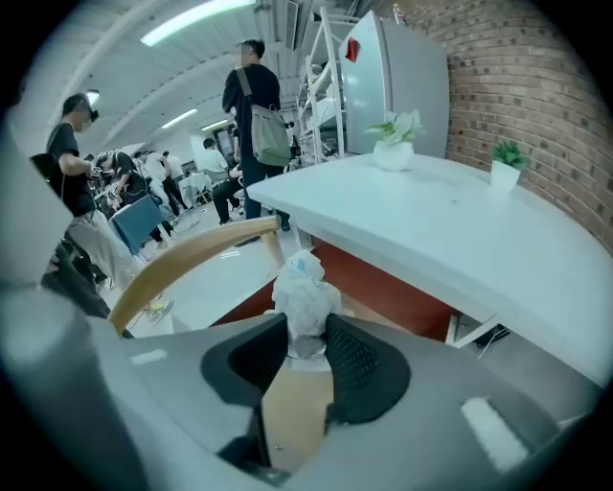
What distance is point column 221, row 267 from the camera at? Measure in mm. 1183 mm
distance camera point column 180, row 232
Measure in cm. 179.7 cm
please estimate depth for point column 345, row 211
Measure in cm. 11.0 cm
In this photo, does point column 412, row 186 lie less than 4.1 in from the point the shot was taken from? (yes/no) no
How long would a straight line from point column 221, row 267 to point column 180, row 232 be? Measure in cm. 139.8 cm
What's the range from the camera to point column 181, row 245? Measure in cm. 17.9 cm
